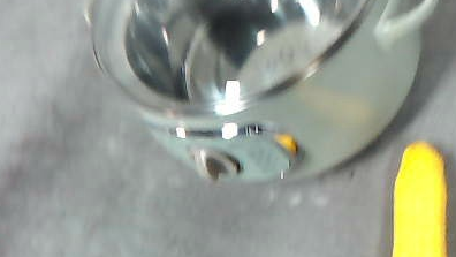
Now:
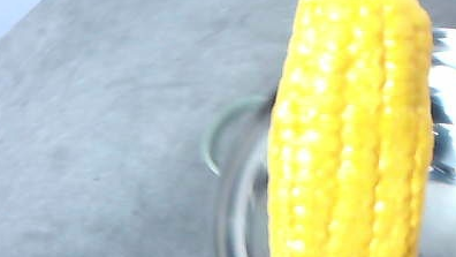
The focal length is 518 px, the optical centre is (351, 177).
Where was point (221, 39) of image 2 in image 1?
out of view
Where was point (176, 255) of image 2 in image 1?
[99, 141]
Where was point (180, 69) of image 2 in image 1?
[65, 5]
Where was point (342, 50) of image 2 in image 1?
out of view
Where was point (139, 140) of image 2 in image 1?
[43, 69]
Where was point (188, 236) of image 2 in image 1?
[105, 125]
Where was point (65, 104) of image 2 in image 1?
out of view
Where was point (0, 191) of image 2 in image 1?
out of view
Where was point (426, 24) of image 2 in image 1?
out of view
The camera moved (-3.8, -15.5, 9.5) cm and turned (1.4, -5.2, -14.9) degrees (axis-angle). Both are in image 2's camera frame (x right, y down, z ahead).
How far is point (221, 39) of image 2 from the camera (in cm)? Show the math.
Same point in image 1: out of view, so can't triangulate
Depth by eye: about 60.8 cm
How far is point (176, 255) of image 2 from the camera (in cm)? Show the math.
Same point in image 1: (99, 141)
Lens distortion: small
Corrected for the turn = (99, 141) rotated by (-1.4, 5.2, 14.9) degrees = (170, 100)
Shift in y = 100 - 255 = -155 px
Pixels from centre = 100 - 177 = -77 px
Depth = (focal length * move down - pixels from centre * move ahead) / shift = (518 * (-15.5) - (-77) * 9.5) / (-155) = (-8029 - (-731.5)) / (-155) = -7297.5 / (-155) = 47.1 cm
